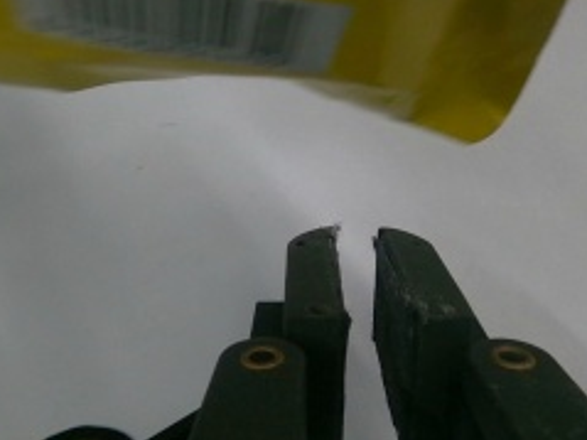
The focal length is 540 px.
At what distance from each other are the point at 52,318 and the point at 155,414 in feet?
0.16

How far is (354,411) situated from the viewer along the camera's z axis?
4.88 inches

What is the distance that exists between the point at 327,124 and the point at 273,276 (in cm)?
6.0

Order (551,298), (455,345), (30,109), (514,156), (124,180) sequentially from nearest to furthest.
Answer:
(455,345)
(551,298)
(514,156)
(124,180)
(30,109)

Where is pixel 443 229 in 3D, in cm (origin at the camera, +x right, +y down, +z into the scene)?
(4.2, 0.3, 14.8)

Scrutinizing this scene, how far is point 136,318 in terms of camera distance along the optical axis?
153mm

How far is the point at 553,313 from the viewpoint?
0.416ft

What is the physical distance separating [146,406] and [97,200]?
0.255 ft

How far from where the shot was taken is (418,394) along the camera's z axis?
0.07 meters

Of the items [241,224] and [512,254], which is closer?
[512,254]

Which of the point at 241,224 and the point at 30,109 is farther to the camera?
the point at 30,109

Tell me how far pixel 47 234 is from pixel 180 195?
4.6 cm

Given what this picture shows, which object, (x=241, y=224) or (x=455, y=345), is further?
(x=241, y=224)

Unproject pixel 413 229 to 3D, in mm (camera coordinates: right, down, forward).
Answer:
(34, 3, 150)

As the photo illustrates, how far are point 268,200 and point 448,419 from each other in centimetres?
10.3

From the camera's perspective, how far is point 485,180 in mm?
155

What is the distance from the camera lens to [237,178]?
0.575ft

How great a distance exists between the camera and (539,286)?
5.19 inches

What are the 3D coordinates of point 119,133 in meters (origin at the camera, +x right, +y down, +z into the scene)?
(-0.064, -0.031, 0.200)

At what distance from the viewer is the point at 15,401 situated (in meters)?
0.15

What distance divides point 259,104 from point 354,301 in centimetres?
9.2

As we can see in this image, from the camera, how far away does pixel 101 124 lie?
0.676ft

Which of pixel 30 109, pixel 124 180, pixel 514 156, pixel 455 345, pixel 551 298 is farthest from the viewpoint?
pixel 30 109
